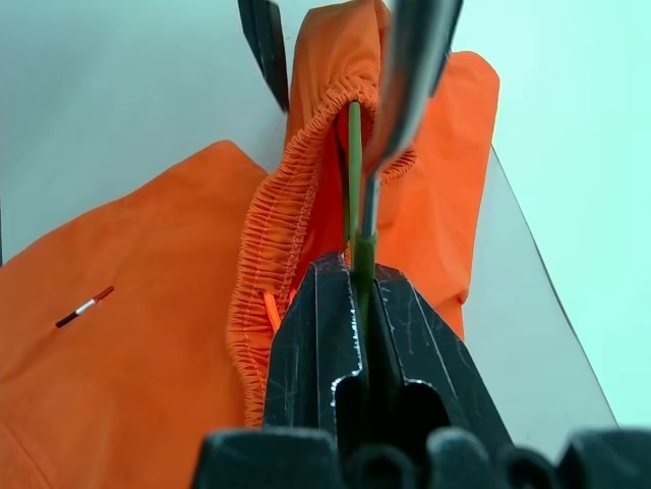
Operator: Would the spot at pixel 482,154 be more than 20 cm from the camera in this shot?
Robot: yes
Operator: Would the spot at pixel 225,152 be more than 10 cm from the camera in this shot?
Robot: yes
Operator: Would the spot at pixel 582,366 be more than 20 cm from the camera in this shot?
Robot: yes
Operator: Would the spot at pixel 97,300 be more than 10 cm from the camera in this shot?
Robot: yes
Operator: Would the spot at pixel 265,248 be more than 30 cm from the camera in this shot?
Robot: no
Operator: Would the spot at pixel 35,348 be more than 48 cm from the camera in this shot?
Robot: no
